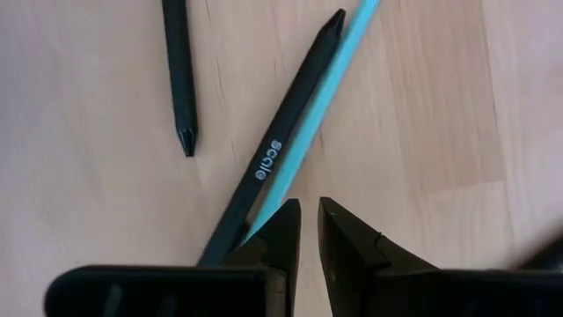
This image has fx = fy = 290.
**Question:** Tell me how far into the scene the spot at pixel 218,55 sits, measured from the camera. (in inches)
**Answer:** roughly 5 inches

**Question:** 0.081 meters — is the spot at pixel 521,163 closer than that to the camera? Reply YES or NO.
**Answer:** NO

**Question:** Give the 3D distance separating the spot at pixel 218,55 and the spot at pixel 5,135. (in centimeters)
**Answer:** roughly 11 centimeters

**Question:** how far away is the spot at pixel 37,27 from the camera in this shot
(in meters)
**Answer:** roughly 0.13 meters

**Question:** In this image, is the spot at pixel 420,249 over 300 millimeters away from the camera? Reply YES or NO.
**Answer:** NO

